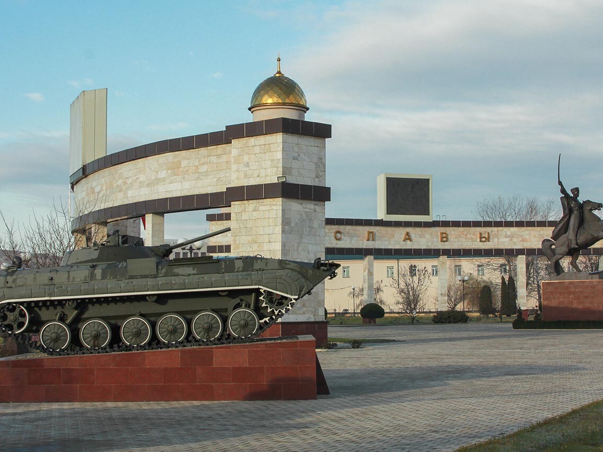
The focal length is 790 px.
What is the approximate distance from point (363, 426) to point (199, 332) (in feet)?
16.3

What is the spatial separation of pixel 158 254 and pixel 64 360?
3.24 meters

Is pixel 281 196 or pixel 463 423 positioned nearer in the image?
pixel 463 423

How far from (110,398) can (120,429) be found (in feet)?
11.0

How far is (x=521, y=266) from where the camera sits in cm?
5347

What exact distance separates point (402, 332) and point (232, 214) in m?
17.8

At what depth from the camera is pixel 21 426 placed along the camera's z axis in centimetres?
1177

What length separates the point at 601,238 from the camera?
3813 centimetres

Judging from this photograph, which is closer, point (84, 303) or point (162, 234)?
point (84, 303)

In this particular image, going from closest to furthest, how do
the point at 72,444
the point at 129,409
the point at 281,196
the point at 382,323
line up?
the point at 72,444, the point at 129,409, the point at 281,196, the point at 382,323

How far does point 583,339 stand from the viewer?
30.6 meters

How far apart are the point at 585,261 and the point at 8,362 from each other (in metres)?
67.6

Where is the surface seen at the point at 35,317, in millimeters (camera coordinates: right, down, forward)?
(-5349, 1841, 15931)

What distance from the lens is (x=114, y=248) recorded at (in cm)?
1657

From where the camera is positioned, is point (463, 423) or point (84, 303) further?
point (84, 303)

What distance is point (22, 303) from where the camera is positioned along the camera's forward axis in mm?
15713

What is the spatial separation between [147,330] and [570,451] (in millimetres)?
8901

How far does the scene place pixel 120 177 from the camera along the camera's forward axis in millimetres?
30261

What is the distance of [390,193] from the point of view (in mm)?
52871

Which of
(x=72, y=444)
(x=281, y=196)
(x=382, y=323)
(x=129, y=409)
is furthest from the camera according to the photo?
(x=382, y=323)

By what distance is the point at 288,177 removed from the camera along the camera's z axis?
25.2 meters

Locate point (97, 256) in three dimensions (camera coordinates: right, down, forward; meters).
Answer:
(-4.25, 0.64, 16.46)

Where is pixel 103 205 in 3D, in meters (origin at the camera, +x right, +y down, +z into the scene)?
(-7.79, -0.81, 31.20)
